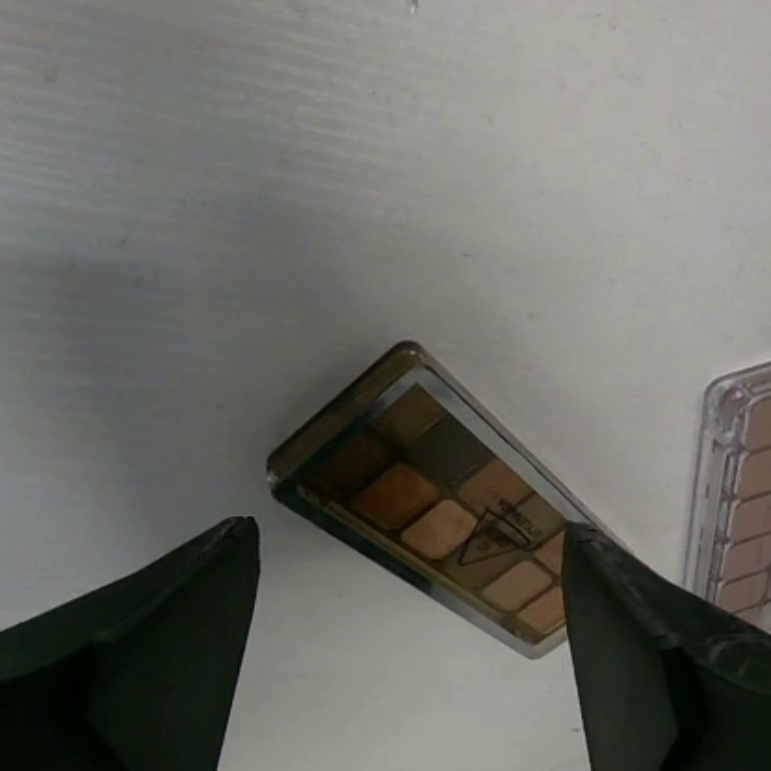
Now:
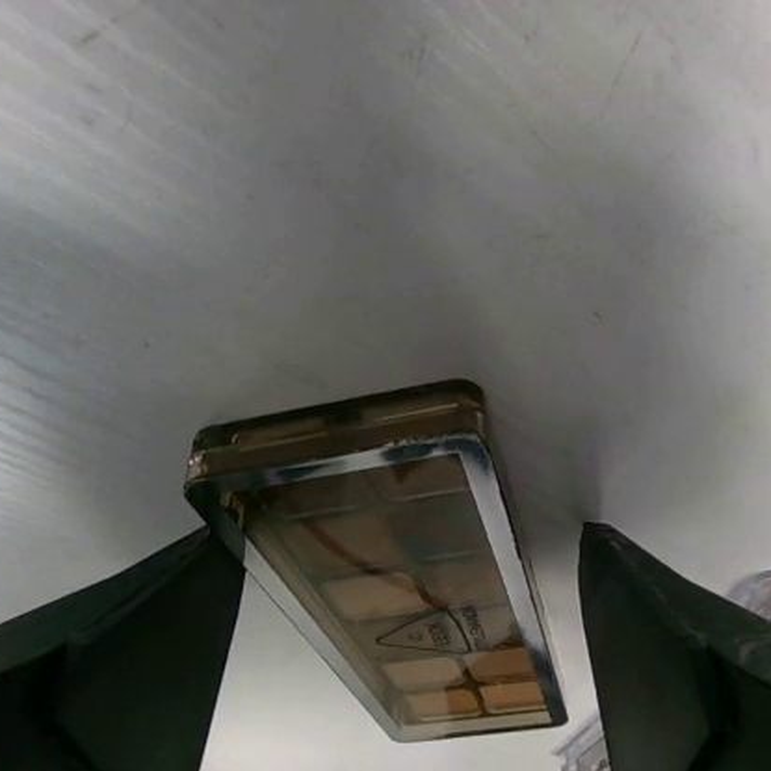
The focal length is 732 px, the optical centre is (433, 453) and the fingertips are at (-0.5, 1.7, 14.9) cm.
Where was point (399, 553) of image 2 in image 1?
[435, 485]
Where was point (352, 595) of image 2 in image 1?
[425, 536]
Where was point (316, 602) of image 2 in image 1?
[404, 554]
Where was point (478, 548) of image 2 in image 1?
[484, 456]
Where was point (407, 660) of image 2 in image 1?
[496, 577]
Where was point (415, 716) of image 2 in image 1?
[538, 631]
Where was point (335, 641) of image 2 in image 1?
[441, 585]
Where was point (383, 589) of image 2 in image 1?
[443, 521]
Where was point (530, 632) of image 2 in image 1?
[567, 511]
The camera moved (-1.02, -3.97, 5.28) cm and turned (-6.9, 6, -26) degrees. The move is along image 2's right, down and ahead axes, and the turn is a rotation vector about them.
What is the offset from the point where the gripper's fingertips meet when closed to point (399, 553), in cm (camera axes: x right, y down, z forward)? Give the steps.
Match in image 1: (435, 485)
Lens distortion: small
Corrected for the turn = (435, 485) rotated by (6.9, -6, 26) degrees = (366, 380)
Disparity in y = 380 - 553 = -173 px
Pixels from centre = 380 - 453 = -73 px
Depth = (focal length · move down - pixels from centre · move ahead) / disparity = (732 · (-3.97) - (-73) · 5.28) / (-173) = (-2906.04 - (-385.44)) / (-173) = -2520.6 / (-173) = 14.6 cm
Right of the camera = (x - centre x) · depth / focal length = (399 - 433) · 14.6 / 732 = -0.7 cm
Down from the camera = (y - centre y) · depth / focal length = (553 - 453) · 14.6 / 732 = 2.0 cm
Offset = (right, down, depth) - fingertips = (-0.7, 2.0, 14.6) - (-0.5, 1.7, 14.9) = (-0.2, 0.3, -0.3) cm
Between the fingers? yes
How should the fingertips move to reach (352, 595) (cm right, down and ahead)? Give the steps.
Match in image 1: (425, 536)
Lens distortion: small
Corrected for the turn = (425, 536) rotated by (6.9, -6, 26) degrees = (335, 422)
Disparity in y = 422 - 595 = -173 px
Pixels from centre = 422 - 453 = -31 px
Depth = (focal length · move down - pixels from centre · move ahead) / disparity = (732 · (-3.97) - (-31) · 5.28) / (-173) = (-2906.04 - (-163.68)) / (-173) = -2742.36 / (-173) = 15.9 cm
Right of the camera = (x - centre x) · depth / focal length = (352 - 433) · 15.9 / 732 = -1.8 cm
Down from the camera = (y - centre y) · depth / focal length = (595 - 453) · 15.9 / 732 = 3.1 cm
Offset = (right, down, depth) - fingertips = (-1.8, 3.1, 15.9) - (-0.5, 1.7, 14.9) = (-1.3, 1.4, 1.0) cm
Between the fingers? maybe
